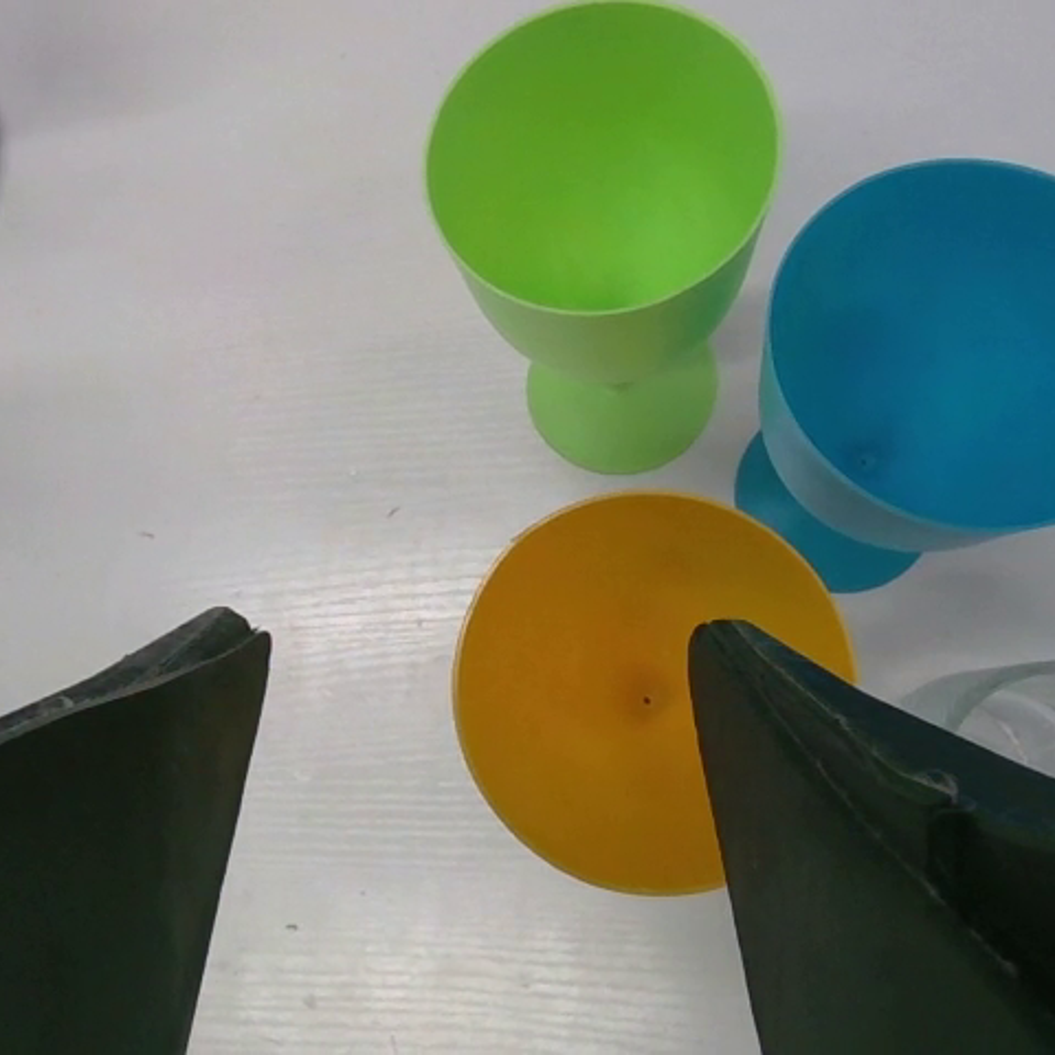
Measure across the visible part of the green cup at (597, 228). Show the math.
Actual size ≈ 7.9 cm
Opposite edges: (427, 181), (745, 270)
Apparent size = √((745 - 427)² + (270 - 181)²) = 330 px
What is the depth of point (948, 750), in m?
0.091
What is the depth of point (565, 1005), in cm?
33.9
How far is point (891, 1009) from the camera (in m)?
0.079
